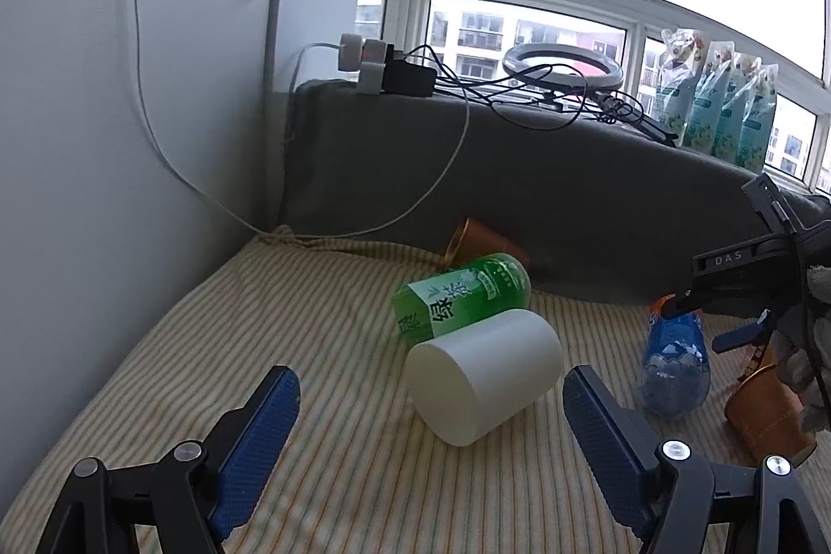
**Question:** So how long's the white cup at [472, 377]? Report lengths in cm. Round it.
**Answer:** I'd say 11 centimetres.

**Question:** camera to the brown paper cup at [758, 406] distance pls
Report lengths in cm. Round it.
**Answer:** The camera is 22 centimetres from the brown paper cup at [758, 406].

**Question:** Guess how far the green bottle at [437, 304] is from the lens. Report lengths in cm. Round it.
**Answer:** Close to 30 centimetres.

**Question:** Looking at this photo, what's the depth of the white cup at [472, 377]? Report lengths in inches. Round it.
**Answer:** It's 9 inches away.

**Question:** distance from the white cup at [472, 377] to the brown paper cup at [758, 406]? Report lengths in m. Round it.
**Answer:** Roughly 0.24 metres.

